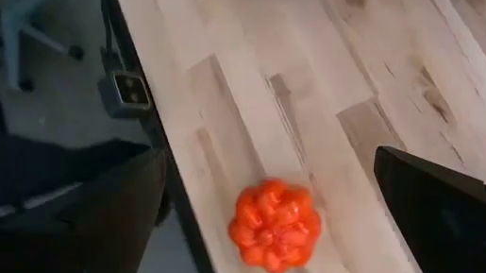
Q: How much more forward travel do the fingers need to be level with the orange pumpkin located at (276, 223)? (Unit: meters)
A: Ignoring sideways offset, the orange pumpkin located at (276, 223) is ahead of the fingertips along the tool axis by 0.11 m.
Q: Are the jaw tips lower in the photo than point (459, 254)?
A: No.
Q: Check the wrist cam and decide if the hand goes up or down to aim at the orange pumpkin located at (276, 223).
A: To point right at the orange pumpkin located at (276, 223), the image-frame shift for the gripper is down.
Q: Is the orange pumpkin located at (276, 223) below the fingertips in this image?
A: Yes.
